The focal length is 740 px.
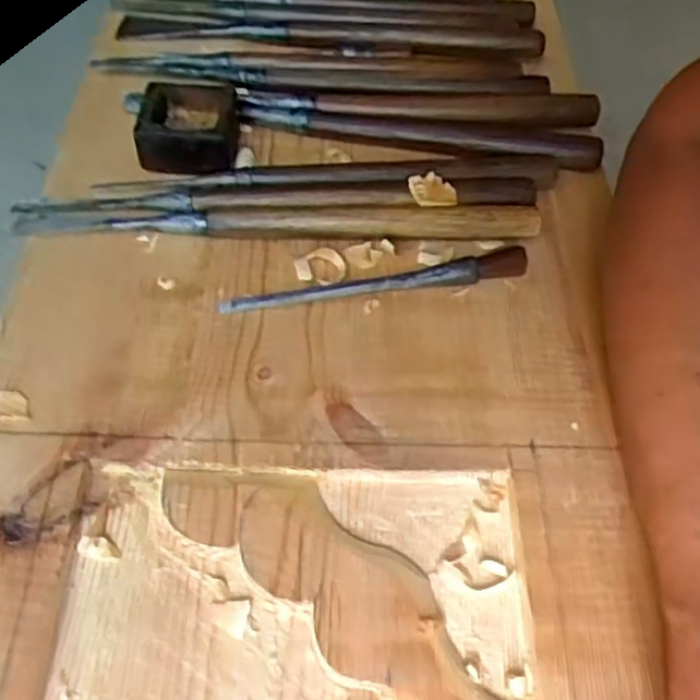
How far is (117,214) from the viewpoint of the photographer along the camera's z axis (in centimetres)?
36.8

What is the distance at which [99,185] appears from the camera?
15.02 inches

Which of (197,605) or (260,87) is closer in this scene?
(197,605)

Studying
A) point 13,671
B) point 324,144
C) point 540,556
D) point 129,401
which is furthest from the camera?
point 324,144

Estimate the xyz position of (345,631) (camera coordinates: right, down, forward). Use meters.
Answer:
(-0.002, 0.099, 0.261)

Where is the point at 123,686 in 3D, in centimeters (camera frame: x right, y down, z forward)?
(-7.7, 11.5, 25.2)

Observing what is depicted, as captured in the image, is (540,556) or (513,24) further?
(513,24)

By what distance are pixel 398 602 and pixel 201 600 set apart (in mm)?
72

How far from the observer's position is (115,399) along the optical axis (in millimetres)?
309

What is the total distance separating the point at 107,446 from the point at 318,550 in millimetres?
95

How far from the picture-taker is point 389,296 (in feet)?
1.14

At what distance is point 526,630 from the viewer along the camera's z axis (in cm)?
26.8

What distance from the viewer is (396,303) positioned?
34.8cm

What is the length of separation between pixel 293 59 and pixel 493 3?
14.0 cm

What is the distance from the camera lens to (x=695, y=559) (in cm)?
23.9

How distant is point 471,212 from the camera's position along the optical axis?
1.181 ft

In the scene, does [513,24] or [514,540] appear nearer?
[514,540]

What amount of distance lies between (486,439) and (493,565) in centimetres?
5.2

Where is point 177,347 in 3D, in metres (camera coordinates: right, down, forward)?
(-0.077, -0.001, 0.328)

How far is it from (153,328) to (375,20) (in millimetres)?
269

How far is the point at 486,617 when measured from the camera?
10.65 inches

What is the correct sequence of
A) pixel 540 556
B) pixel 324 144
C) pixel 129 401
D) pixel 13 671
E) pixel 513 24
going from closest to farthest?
pixel 13 671, pixel 540 556, pixel 129 401, pixel 324 144, pixel 513 24

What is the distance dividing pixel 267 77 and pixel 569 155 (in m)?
0.18
